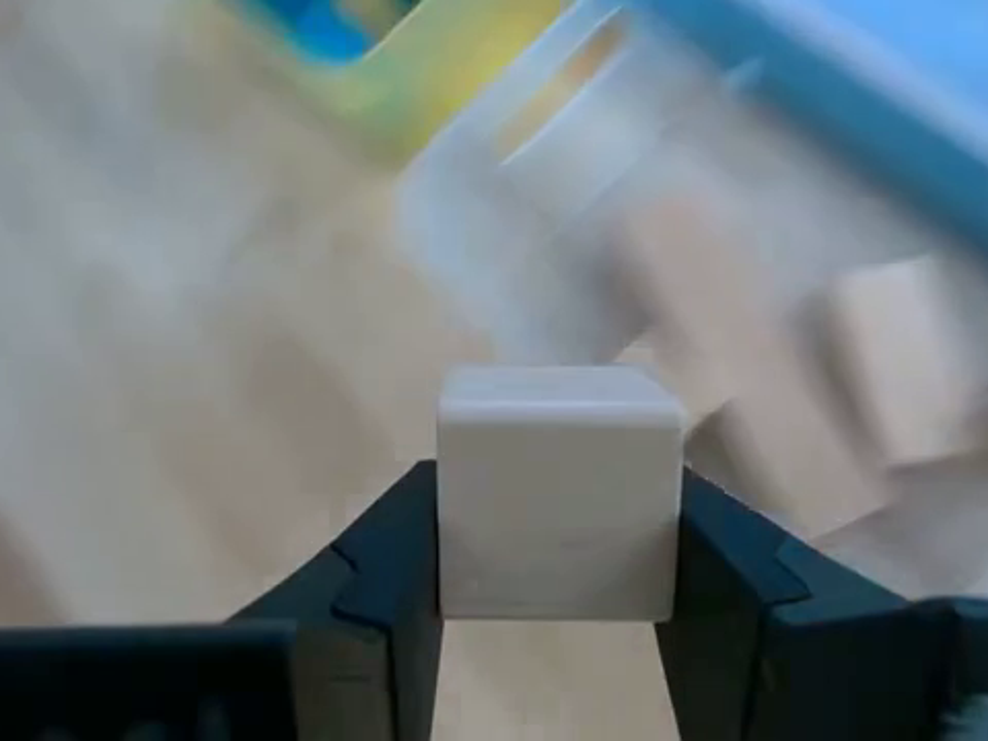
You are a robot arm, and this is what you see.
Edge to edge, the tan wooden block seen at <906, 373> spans 4cm.
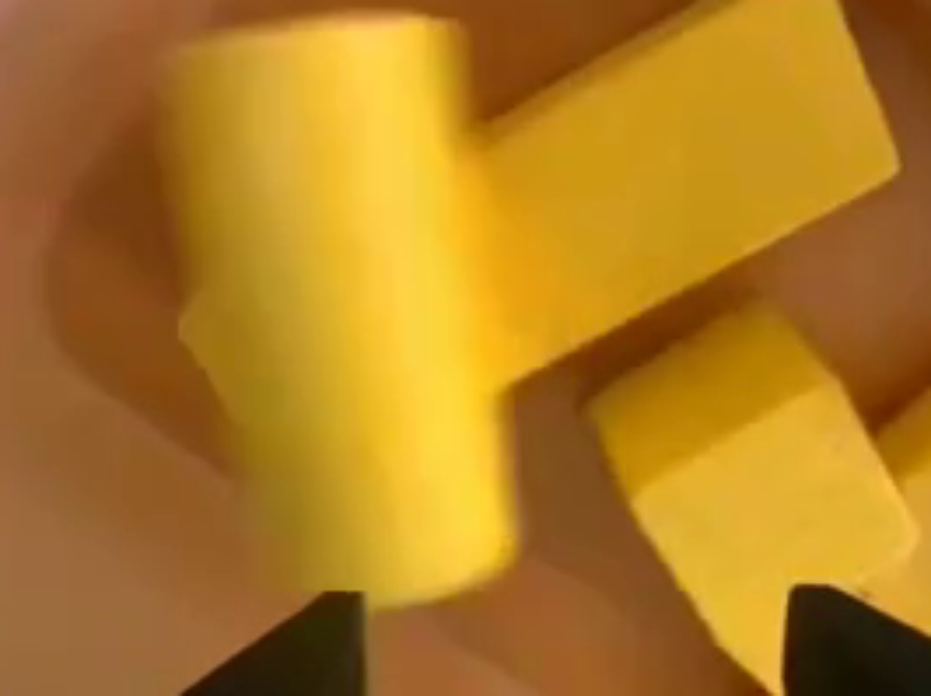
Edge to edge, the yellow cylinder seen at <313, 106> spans 3cm.
